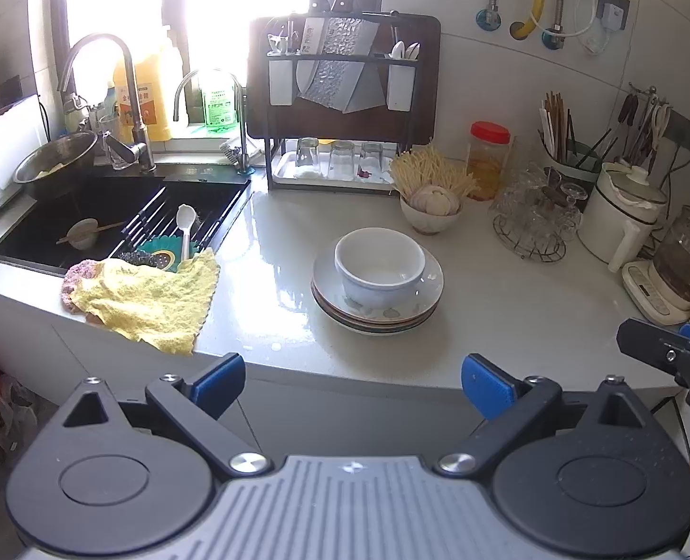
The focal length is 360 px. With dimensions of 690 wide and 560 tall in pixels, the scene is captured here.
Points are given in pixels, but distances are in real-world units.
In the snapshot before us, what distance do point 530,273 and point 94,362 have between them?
0.829 m

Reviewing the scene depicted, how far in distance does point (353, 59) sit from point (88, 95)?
38.00 inches

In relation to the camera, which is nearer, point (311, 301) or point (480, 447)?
point (480, 447)

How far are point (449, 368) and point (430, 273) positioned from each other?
0.467ft

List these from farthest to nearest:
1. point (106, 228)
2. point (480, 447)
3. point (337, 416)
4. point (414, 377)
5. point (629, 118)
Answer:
point (106, 228) → point (629, 118) → point (337, 416) → point (414, 377) → point (480, 447)

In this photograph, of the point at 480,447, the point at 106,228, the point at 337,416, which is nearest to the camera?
the point at 480,447

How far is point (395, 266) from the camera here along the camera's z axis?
51.3 cm

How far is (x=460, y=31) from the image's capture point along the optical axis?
59.8 centimetres

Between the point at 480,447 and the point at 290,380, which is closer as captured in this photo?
the point at 480,447

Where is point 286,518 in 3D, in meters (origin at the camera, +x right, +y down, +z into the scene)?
(-0.009, 0.037, 0.045)

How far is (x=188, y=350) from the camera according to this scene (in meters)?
0.431

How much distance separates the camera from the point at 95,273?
0.509 m

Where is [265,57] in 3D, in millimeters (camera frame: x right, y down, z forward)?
(-147, -403, 543)

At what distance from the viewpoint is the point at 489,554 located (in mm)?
36

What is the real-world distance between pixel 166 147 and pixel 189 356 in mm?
725

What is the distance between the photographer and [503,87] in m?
0.663

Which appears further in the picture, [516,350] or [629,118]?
[629,118]

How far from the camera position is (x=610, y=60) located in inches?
21.30

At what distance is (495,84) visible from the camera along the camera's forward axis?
66.3 centimetres

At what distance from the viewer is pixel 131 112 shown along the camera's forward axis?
728 millimetres

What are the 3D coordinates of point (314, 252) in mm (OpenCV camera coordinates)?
(-51, -45, 594)

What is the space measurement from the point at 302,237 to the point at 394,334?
10.56 inches

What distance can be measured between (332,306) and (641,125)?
0.824m
